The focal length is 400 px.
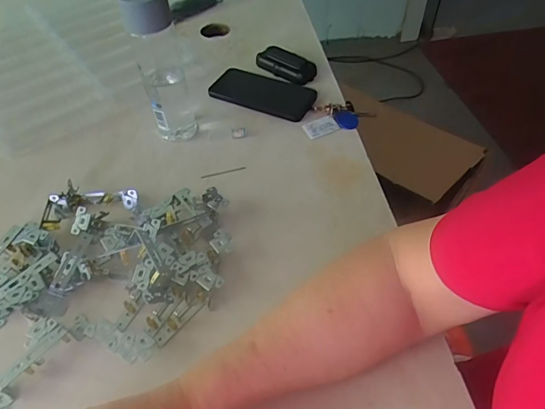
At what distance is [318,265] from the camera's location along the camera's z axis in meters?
0.428

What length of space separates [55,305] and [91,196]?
148 mm

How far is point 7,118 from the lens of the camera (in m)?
0.628

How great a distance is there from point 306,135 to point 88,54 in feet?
1.472

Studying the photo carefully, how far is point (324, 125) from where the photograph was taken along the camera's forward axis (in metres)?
0.590

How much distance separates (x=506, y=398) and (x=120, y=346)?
1.023 ft

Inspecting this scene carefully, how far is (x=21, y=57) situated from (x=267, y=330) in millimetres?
743

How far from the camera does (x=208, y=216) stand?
46.8 centimetres

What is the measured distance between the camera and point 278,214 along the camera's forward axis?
1.602 ft

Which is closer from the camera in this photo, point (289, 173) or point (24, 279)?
point (24, 279)

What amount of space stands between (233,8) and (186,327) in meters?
0.677

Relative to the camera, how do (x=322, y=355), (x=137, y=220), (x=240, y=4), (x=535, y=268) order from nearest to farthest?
(x=535, y=268)
(x=322, y=355)
(x=137, y=220)
(x=240, y=4)

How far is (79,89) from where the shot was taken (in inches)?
25.42

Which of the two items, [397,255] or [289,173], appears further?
[289,173]

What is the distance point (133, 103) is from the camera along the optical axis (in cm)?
63.4

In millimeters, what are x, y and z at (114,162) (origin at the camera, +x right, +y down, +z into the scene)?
(-218, -57, 549)

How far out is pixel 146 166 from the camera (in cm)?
54.6

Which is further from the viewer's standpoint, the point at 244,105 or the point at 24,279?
the point at 244,105

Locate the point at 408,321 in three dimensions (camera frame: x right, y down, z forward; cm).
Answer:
(11.9, 10.3, 34.8)

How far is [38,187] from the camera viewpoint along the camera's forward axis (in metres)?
0.519

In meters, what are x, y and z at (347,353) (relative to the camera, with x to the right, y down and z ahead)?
(0.063, 0.124, 0.331)

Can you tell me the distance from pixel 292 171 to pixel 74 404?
35.1 cm

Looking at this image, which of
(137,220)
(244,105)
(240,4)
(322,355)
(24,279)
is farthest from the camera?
(240,4)
